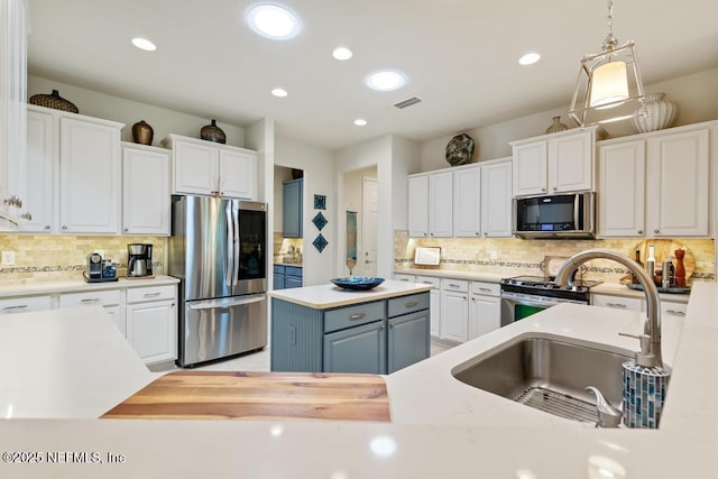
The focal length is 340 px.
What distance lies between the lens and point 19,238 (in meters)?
2.98

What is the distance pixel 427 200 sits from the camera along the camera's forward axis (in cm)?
455

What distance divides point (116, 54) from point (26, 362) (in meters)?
2.62

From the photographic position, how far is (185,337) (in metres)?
3.33

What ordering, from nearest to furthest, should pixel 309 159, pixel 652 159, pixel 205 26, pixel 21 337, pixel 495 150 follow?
pixel 21 337 < pixel 205 26 < pixel 652 159 < pixel 495 150 < pixel 309 159

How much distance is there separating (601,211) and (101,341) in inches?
152

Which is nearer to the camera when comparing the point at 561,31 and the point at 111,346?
the point at 111,346

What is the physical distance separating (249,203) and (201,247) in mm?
703

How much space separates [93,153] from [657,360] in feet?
13.2

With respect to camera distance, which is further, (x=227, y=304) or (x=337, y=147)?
(x=337, y=147)

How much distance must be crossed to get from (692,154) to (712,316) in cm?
242

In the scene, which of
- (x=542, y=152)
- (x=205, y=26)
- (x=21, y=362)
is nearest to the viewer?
(x=21, y=362)

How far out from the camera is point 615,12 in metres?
2.12

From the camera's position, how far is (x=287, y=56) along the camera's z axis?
2688 mm

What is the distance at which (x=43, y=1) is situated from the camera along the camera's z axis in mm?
2074

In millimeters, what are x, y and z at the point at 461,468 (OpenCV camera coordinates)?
(116, 258, 378)

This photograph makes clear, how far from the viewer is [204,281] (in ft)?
11.1

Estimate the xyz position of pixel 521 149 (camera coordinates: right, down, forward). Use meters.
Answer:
(1.76, -0.98, 3.65)

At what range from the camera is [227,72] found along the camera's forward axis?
9.64 feet

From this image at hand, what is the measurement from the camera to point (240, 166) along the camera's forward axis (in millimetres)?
3994

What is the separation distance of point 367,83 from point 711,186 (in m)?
2.94

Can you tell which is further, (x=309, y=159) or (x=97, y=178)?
(x=309, y=159)

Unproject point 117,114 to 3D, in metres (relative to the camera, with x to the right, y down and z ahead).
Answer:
(-2.48, -1.28, 3.44)
